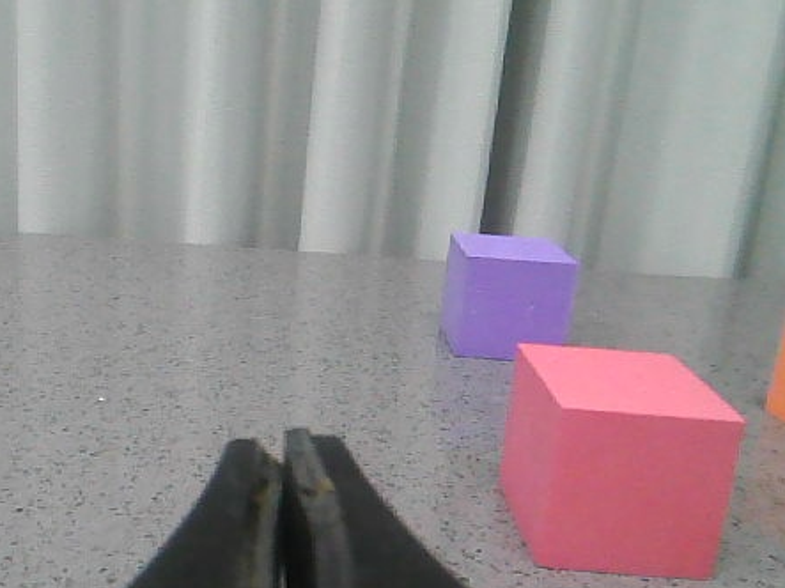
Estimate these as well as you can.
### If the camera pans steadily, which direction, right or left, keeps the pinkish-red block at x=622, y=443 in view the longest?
right

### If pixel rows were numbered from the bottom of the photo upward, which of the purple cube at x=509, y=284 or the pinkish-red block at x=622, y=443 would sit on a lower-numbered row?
the pinkish-red block

